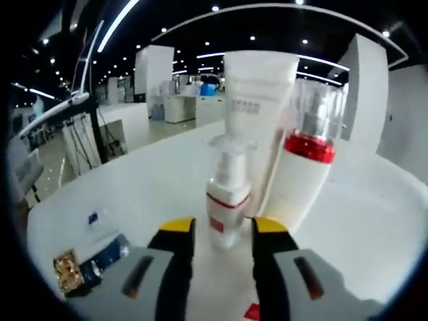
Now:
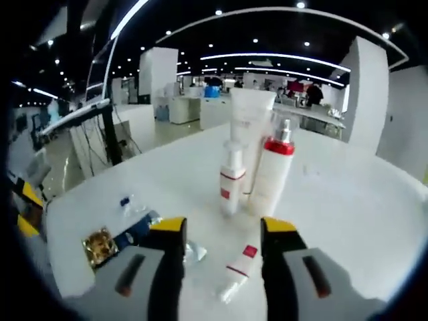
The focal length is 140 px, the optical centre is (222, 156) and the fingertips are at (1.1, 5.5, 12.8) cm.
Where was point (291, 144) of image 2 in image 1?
[329, 142]
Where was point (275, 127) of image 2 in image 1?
[304, 110]
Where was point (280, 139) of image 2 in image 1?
[312, 133]
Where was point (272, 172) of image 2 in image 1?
[299, 187]
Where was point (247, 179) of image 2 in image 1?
[254, 200]
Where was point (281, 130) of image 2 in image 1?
[314, 115]
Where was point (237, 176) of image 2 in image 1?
[236, 202]
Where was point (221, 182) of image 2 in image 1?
[208, 207]
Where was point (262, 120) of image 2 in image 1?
[281, 100]
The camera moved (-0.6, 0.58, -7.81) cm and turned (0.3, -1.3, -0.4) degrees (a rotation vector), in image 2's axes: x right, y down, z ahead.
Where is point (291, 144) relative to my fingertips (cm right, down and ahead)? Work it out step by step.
Match in image 1: (329, 142)
Lens distortion: too large to triangulate
Depth by eye: about 15.2 cm
Right of the camera: about 8.2 cm
Down from the camera: about -1.5 cm
From the fingertips = (right, down, depth) - fingertips = (8.2, -1.5, 15.2) - (1.1, 5.5, 12.8) = (7.1, -7.0, 2.4) cm
Between the fingers? no
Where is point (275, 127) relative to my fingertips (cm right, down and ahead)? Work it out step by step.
Match in image 1: (304, 110)
Lens distortion: too large to triangulate
Depth by eye: about 15.5 cm
Right of the camera: about 6.3 cm
Down from the camera: about -3.5 cm
From the fingertips = (right, down, depth) - fingertips = (6.3, -3.5, 15.5) - (1.1, 5.5, 12.8) = (5.2, -9.0, 2.7) cm
Between the fingers? no
